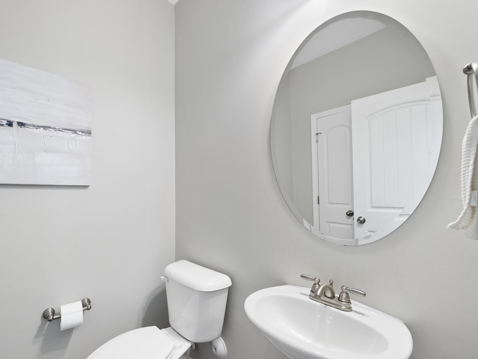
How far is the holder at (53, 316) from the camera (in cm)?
120.6
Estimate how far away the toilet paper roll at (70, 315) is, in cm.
119.0
